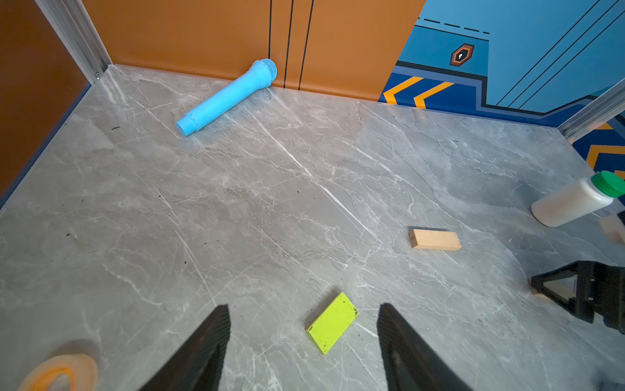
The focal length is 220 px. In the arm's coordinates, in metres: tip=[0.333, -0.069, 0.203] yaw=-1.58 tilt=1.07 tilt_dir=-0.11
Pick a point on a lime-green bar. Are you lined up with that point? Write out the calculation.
Lime-green bar: pixel (333, 323)
Where the gripper would land if it went straight down: (271, 339)
Gap right in the image ≈ 0.069 m
Gap up in the image ≈ 0.014 m
Image right, in the arm's axes = (cos(yaw), sin(yaw)) = (cos(-1.58), sin(-1.58)) = (-0.009, -1.000)
Image up, in the arm's axes = (-sin(yaw), cos(yaw)) = (1.000, -0.009)
Move = gap right × image right + gap up × image up = 0.069 × (-0.009, -1.000) + 0.014 × (1.000, -0.009) = (0.013, -0.069) m
Target = tip + move = (0.333, -0.069) + (0.013, -0.069) = (0.346, -0.138) m
Distance to move = √(0.013² + (-0.069)²) = 0.070 m
Lined up (within 0.02 m)? 0.070 ≥ 0.02, so no
